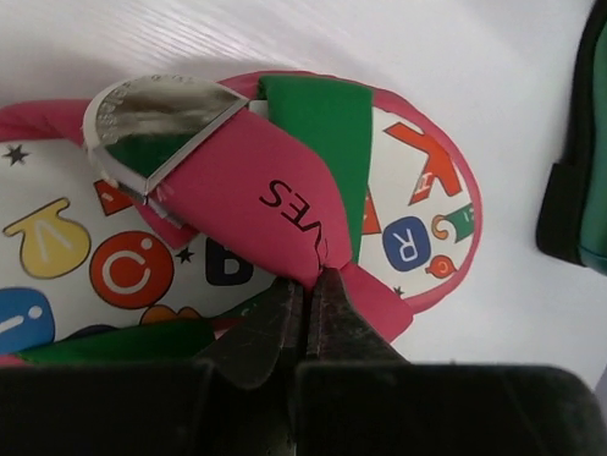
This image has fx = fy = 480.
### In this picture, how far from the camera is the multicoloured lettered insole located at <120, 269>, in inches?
Roughly 5.8 inches from the viewpoint.

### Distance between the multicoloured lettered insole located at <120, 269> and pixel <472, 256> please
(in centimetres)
Somewhere around 14.7 centimetres.

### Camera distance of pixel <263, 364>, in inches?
Looks like 3.0 inches.

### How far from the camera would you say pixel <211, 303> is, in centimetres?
Its depth is about 15.5 centimetres.

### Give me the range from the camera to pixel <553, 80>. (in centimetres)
Pixel <553, 80> sits about 34.3 centimetres away.

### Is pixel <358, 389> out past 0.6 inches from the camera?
Yep

